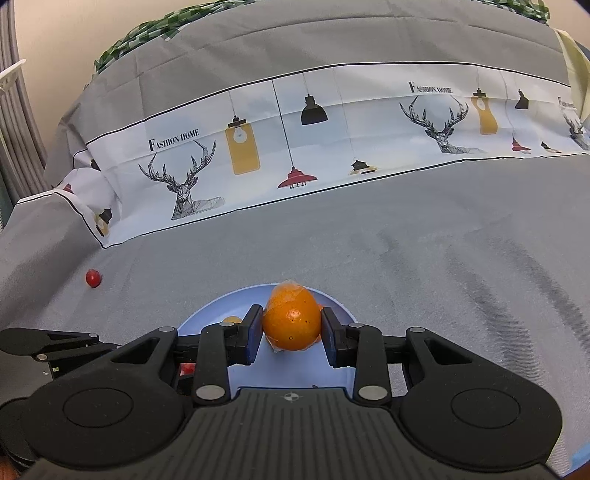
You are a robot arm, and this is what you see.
**Question:** Work out how far the wrapped orange fruit at (x=291, y=318) is from the camera's viewpoint. Use cm. Roughly is fine. Write numbers in words.
**Answer:** Thirteen centimetres

**Question:** am i right that the small red fruit at (x=93, y=278) is further from camera than the spot at pixel (x=519, y=331)
**Answer:** Yes

**Question:** need distance the grey cloth at (x=443, y=266) to the wrapped orange fruit at (x=291, y=318)
Use cm. Roughly is fine. Write numbers in words.
**Answer:** Twenty-four centimetres

**Question:** what depth is the spot at pixel (x=267, y=347) at
Use cm. Roughly is fine. Write numbers in words.
**Answer:** Twenty-six centimetres

